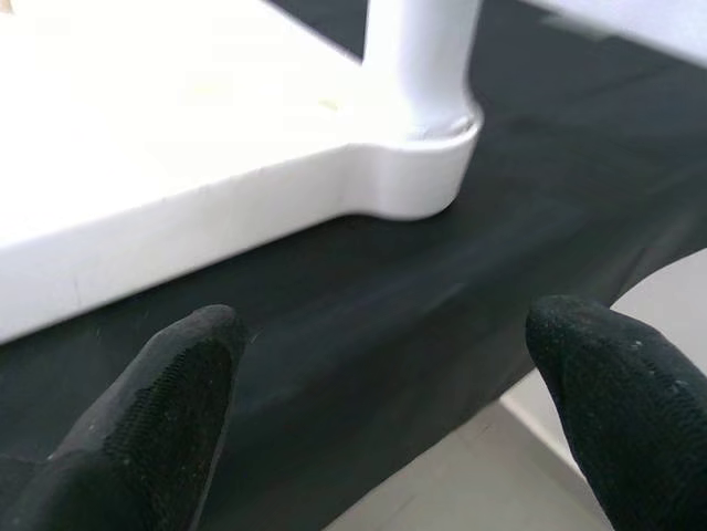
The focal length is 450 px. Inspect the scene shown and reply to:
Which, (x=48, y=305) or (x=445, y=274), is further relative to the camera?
(x=445, y=274)

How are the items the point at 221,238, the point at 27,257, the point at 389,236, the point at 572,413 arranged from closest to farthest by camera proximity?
the point at 572,413, the point at 27,257, the point at 221,238, the point at 389,236

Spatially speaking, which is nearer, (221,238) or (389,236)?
(221,238)

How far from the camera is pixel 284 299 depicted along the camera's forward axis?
17.0 centimetres

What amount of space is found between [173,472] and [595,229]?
0.22 metres

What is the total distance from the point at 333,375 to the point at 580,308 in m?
0.09

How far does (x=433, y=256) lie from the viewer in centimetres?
19.3

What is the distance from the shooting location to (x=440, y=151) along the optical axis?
17.4 cm

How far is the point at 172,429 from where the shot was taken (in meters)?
0.07

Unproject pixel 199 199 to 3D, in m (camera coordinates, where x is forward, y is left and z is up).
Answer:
(0.144, 0.051, 0.022)

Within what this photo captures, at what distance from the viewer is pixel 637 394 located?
0.221 ft

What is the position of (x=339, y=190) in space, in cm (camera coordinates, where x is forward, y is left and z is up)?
(17.6, 0.7, 3.0)

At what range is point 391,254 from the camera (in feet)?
0.63

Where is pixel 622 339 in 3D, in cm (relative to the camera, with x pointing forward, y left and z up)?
(7.5, -4.4, -1.2)

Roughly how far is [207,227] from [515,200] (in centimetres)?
15.2

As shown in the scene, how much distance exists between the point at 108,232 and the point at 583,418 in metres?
0.13

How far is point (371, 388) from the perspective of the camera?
0.16 metres

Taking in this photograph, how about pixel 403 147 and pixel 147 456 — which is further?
pixel 403 147

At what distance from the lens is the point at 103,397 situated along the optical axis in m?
0.07

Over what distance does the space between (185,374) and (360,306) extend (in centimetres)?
10.5

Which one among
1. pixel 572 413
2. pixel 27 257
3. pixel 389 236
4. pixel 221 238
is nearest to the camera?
pixel 572 413

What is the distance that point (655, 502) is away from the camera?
6.4 centimetres

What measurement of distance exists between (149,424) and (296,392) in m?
0.08
